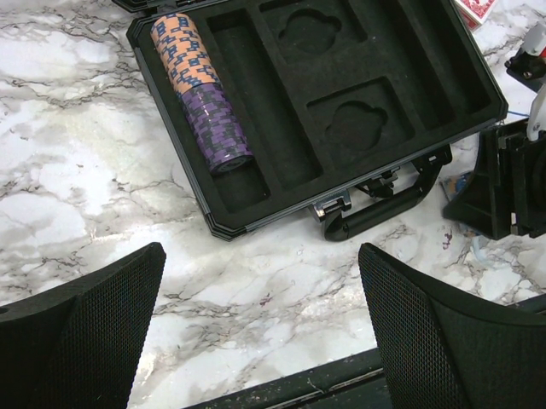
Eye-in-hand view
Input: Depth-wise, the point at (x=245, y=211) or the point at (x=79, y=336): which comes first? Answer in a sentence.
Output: When the point at (x=245, y=211) and the point at (x=79, y=336) are compared by distance to the camera, the closer is the point at (x=79, y=336).
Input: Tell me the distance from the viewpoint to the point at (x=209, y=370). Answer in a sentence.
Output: The point at (x=209, y=370) sits 311 mm from the camera.
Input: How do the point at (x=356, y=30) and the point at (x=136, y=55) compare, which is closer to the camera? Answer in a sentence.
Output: Of the point at (x=136, y=55) and the point at (x=356, y=30), the one nearer the lens is the point at (x=136, y=55).
